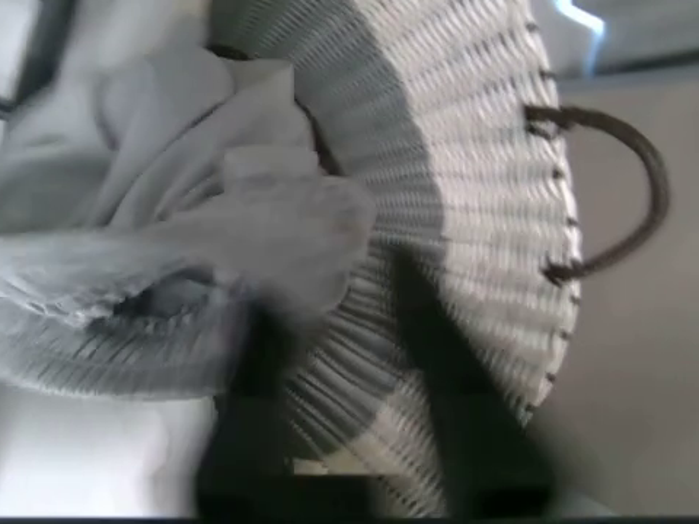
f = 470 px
From the viewpoint of this photo, pixel (77,489) is 60.1 centimetres away.
In this image, the depth of pixel (460,69) is roughly 38.9 centimetres.
Pixel (415,102) lies at roughly 44.6 centimetres from the camera.
From the lens, pixel (695,168) is about 86.1 centimetres away.
A straight line from pixel (555,29) to pixel (415,102) would be 84.1 centimetres long.
